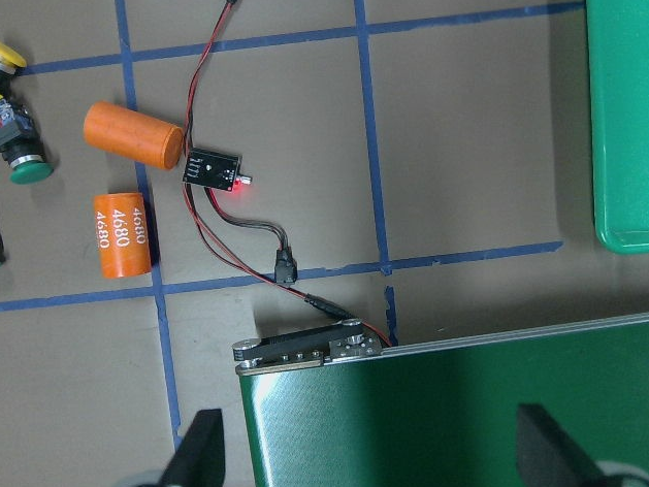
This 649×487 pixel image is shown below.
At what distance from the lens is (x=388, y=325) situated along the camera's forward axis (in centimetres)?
50.5

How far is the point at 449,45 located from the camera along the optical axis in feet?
1.58

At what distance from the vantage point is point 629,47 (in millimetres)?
480

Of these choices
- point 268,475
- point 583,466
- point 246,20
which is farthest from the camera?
point 246,20

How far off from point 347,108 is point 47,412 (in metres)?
0.45

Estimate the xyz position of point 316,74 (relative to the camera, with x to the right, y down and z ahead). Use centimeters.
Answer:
(-0.8, -17.1, 48.4)

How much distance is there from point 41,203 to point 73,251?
0.193 feet

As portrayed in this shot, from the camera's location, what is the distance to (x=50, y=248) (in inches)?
19.78

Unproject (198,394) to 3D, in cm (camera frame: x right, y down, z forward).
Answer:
(-13.4, 16.2, 51.2)

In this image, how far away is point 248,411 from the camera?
438 mm

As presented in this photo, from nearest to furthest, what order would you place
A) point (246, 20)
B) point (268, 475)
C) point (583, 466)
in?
point (583, 466), point (268, 475), point (246, 20)

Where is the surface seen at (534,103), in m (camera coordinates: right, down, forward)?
(0.214, -0.143, 0.486)

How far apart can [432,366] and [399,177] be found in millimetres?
190

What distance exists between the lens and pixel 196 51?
0.48 m

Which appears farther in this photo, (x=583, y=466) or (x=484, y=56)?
(x=484, y=56)

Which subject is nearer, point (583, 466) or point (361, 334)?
point (583, 466)

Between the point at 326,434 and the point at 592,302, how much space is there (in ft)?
1.02

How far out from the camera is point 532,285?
501 millimetres

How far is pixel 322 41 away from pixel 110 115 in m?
0.22

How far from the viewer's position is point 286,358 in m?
0.44

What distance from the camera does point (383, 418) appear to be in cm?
43.7

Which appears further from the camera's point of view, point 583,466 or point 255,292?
point 255,292

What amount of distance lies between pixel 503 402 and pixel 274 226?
27.7cm
